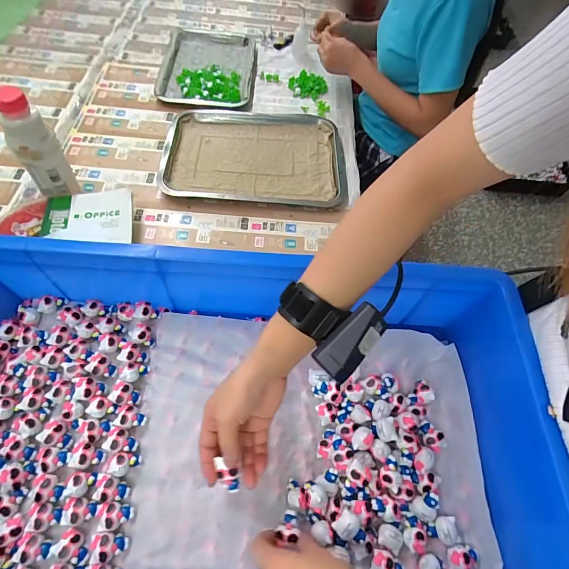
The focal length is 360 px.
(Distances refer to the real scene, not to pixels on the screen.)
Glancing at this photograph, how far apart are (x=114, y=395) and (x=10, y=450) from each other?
113 millimetres

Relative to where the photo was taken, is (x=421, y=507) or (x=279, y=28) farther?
(x=279, y=28)

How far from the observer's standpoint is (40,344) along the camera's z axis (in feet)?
1.475

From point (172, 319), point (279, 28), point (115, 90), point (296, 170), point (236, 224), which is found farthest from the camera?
point (279, 28)

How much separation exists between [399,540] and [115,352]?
39.0 centimetres

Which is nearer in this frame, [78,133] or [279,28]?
[78,133]

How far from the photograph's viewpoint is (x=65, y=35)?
976mm

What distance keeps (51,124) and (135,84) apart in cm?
22.0

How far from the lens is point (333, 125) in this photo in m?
0.827

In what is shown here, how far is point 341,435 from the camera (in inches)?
16.60

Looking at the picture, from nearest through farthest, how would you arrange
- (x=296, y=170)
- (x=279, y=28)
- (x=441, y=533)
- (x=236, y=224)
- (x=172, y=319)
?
(x=441, y=533)
(x=172, y=319)
(x=236, y=224)
(x=296, y=170)
(x=279, y=28)

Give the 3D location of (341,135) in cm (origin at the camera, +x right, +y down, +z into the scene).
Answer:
(13.0, -34.2, 82.9)

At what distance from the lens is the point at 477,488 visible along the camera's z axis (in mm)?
423

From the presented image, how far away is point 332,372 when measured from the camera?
0.990 ft

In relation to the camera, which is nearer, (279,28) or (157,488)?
(157,488)

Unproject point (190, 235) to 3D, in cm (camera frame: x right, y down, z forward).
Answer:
(-17.0, -8.7, 64.0)

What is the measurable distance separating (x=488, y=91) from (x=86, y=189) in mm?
685

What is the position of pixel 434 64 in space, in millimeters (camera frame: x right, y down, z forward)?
(298, -439, 725)

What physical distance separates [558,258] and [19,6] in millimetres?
2304

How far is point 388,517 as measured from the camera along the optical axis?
383mm

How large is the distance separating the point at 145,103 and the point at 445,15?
64.1 cm

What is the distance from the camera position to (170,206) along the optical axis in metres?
0.675

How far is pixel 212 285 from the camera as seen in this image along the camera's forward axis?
0.455 meters
